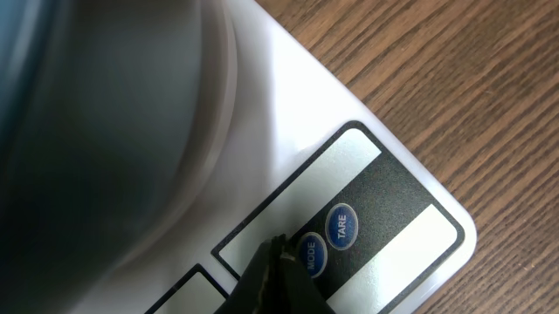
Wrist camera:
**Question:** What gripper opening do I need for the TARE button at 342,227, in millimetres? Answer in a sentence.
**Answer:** The estimated width of the TARE button at 342,227 is 11 millimetres.

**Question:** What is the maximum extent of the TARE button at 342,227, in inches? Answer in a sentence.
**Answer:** The overall length of the TARE button at 342,227 works out to 0.6 inches.

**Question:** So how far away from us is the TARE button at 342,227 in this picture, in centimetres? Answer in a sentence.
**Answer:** The distance from the camera to the TARE button at 342,227 is 9.6 centimetres.

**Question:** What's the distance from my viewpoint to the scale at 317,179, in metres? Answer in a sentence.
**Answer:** Looking through the camera, the scale at 317,179 is about 0.096 metres away.

